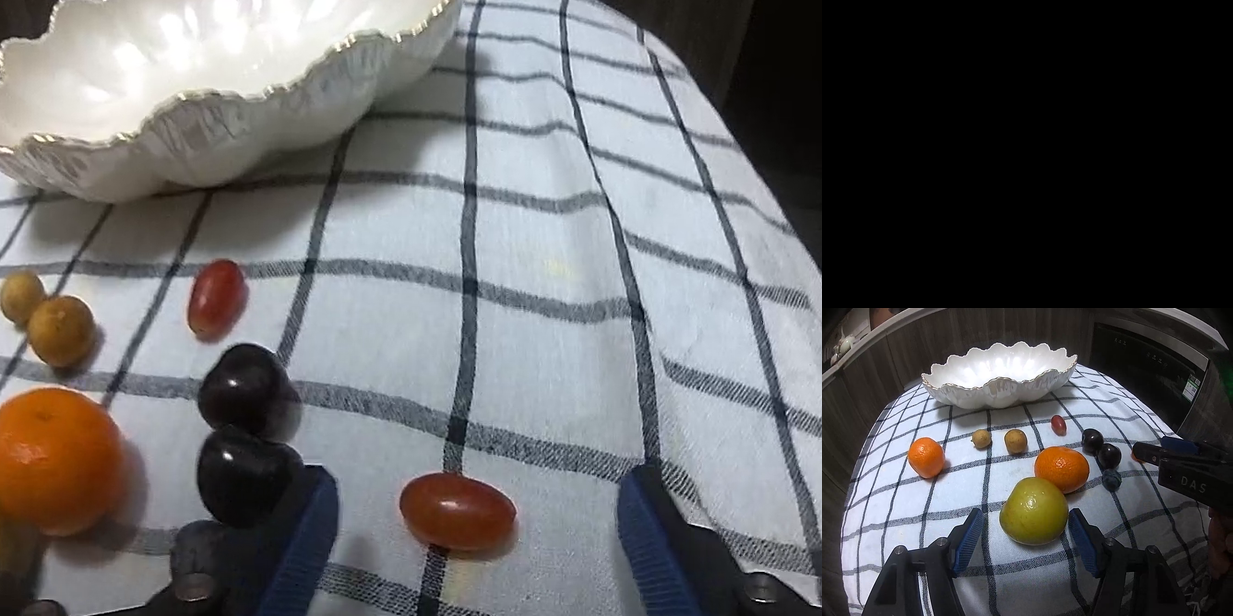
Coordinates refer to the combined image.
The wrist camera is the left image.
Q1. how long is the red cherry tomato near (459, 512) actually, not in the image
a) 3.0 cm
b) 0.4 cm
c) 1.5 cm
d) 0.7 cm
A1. a

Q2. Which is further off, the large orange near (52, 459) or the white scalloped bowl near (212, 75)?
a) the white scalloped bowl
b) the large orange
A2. a

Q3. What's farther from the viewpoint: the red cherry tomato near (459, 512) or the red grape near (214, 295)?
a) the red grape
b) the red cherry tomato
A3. a

